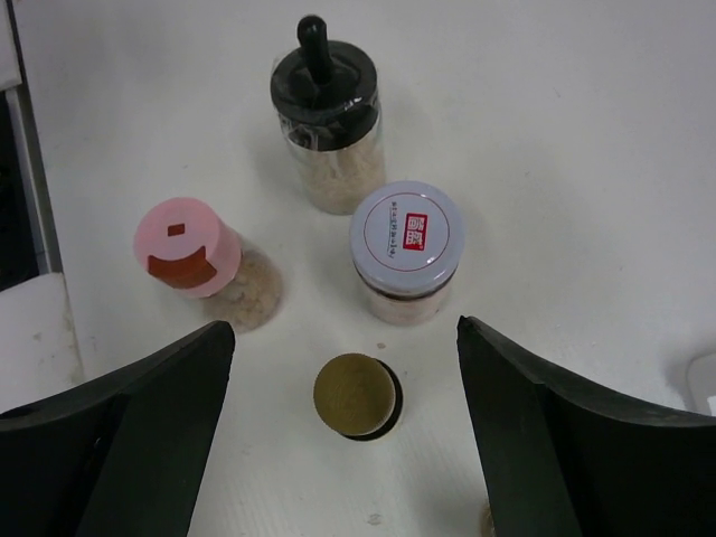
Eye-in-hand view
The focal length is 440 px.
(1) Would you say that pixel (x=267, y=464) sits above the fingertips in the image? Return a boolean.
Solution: False
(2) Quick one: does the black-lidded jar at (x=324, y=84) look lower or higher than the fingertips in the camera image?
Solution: Higher
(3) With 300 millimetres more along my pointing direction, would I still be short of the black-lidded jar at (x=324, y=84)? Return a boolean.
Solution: False
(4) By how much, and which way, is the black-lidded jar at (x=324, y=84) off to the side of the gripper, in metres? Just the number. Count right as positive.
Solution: -0.013
